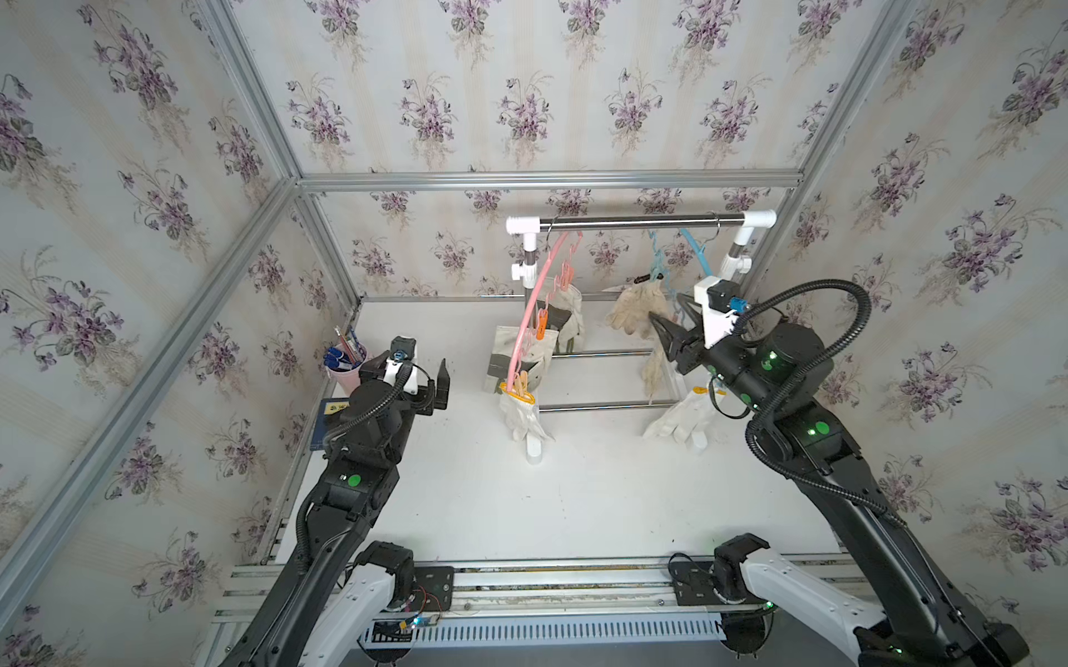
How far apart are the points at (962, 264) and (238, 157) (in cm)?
130.0
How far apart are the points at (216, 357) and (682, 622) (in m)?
0.968
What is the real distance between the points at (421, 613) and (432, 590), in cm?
4.2
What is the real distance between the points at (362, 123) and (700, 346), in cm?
84.1
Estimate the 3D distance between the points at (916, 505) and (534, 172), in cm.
101.2
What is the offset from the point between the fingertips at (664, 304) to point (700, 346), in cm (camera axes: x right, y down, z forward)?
2.2, 6.3, -8.5
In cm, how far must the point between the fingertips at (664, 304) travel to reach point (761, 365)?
18.4
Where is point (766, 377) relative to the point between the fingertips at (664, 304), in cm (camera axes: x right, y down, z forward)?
7.4, 9.8, -14.9
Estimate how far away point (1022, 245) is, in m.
0.575
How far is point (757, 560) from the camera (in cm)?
63.2
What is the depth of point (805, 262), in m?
1.007
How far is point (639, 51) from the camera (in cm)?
81.0
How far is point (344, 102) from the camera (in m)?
0.852
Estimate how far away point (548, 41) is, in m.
0.791
